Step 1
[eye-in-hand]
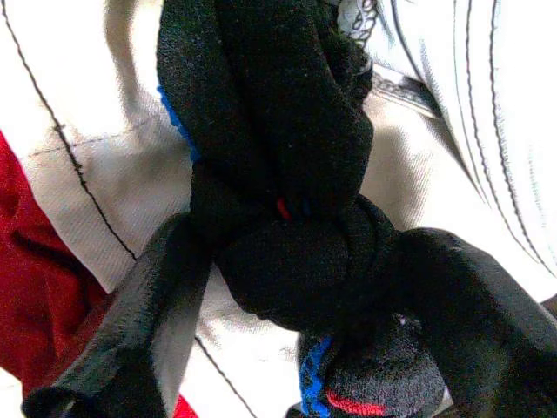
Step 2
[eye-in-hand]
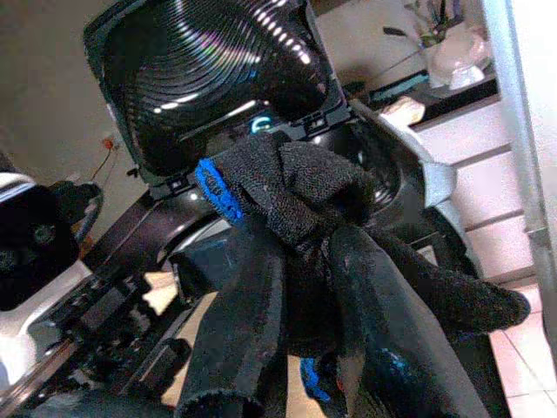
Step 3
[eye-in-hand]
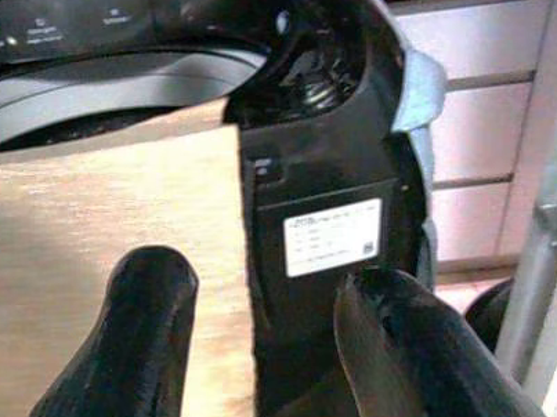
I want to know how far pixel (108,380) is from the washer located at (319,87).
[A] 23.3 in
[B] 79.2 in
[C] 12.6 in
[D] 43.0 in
C
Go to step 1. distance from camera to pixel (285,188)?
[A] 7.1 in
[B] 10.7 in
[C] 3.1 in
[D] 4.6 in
C
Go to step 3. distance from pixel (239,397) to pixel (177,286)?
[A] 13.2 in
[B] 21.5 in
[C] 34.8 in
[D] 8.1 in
A
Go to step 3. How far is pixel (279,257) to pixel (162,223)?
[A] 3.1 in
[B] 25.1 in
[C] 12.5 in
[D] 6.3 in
A
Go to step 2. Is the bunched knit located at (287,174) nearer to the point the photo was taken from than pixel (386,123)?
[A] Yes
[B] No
A
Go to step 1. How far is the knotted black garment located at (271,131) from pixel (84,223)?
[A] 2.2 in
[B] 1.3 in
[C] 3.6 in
A
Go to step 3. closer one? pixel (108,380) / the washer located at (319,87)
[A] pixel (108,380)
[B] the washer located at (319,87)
A
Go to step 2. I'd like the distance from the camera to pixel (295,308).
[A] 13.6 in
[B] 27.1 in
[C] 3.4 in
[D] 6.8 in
C
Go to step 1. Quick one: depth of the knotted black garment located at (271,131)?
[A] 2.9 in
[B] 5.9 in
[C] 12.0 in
A
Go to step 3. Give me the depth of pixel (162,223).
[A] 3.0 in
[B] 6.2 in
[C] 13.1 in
C
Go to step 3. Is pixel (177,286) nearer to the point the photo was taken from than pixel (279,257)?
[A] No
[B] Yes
B
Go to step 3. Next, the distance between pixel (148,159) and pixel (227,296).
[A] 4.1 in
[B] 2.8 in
A
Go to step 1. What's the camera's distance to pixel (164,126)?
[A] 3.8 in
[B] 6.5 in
A
